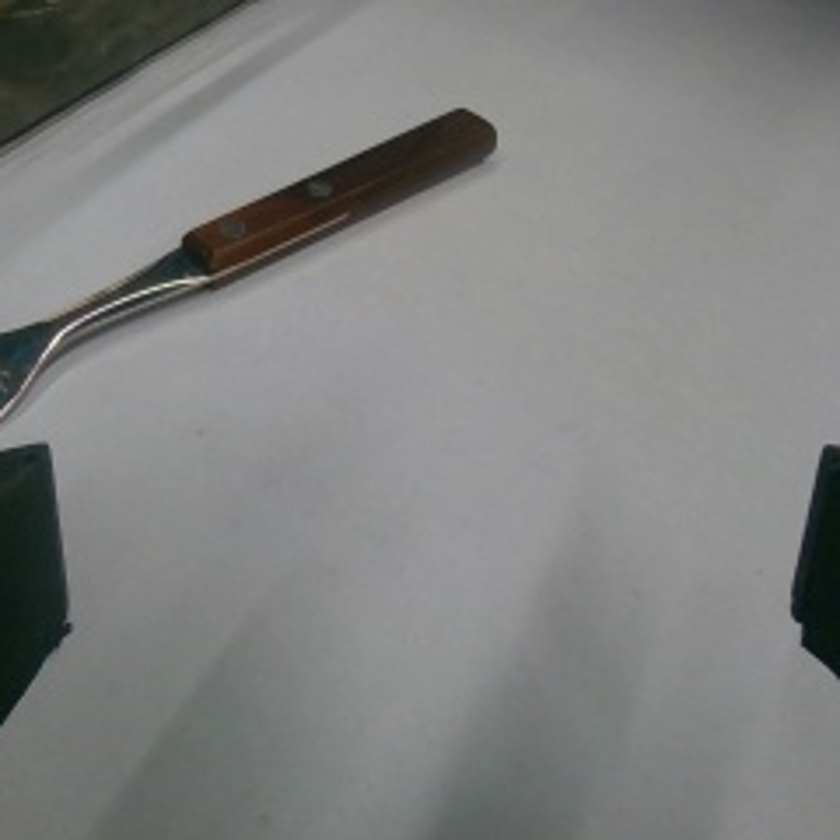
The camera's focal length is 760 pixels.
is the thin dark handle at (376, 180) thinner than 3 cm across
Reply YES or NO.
YES

